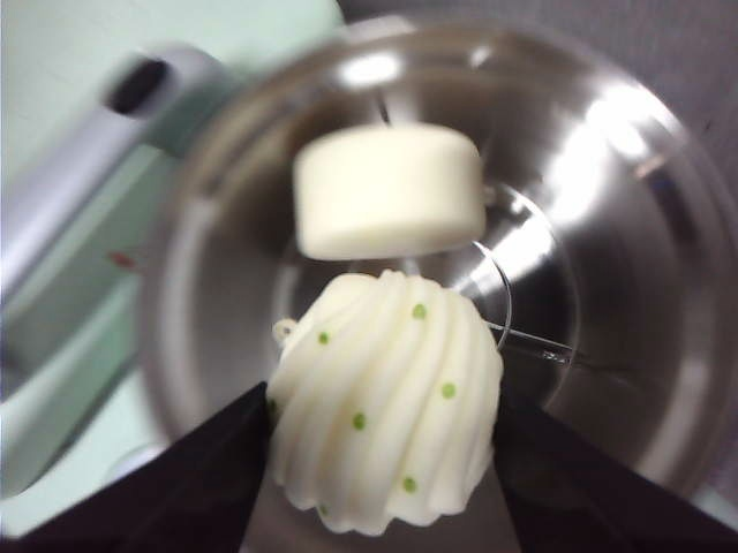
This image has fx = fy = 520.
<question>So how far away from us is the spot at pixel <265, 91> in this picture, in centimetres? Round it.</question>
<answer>14 centimetres</answer>
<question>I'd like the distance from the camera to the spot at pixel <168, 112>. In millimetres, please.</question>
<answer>168 millimetres</answer>
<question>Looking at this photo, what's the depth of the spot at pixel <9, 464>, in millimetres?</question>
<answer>190 millimetres</answer>
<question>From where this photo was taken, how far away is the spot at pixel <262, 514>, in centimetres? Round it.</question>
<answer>15 centimetres</answer>
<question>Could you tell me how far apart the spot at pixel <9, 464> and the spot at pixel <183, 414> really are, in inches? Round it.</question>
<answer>4 inches</answer>
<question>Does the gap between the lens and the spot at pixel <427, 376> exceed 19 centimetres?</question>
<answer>no</answer>
